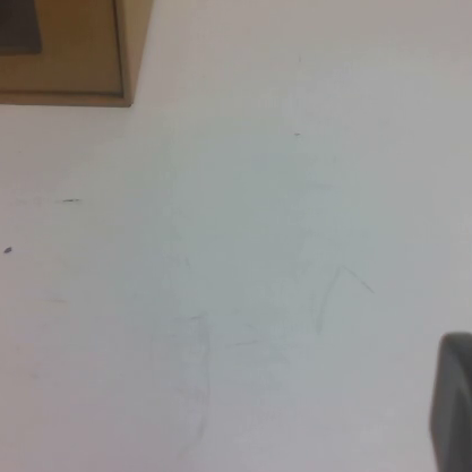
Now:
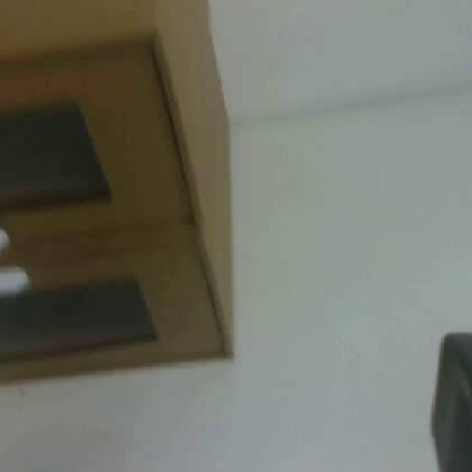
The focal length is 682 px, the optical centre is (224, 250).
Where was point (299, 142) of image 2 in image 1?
out of view
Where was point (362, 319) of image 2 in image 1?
[256, 61]
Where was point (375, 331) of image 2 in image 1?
[268, 69]
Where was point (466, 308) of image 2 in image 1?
[374, 64]
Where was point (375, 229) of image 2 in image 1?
[288, 2]
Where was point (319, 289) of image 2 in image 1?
[213, 35]
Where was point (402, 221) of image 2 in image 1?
[319, 0]
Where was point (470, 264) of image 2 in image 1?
[385, 36]
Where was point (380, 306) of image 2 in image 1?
[279, 53]
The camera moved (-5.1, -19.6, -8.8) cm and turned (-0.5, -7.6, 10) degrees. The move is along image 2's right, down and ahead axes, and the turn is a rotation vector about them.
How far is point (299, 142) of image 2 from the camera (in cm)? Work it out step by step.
In image 1: out of view, so can't triangulate
Depth ≈ 75.7 cm
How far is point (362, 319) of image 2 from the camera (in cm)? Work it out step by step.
In image 1: (256, 61)
Lens distortion: small
With the camera's turn undone = (256, 61) rotated by (0.5, 7.6, -10) degrees = (313, 42)
Disparity in y = 42 − 319 = -277 px
Pixels from centre = 42 − 250 = -208 px
Depth = (focal length × move down − pixels from centre × move ahead) ÷ disparity = (682 × (-19.6) − (-208) × (-8.8)) ÷ (-277) = (-13367.2 − 1830.4) ÷ (-277) = -15197.6 ÷ (-277) = 54.9 cm
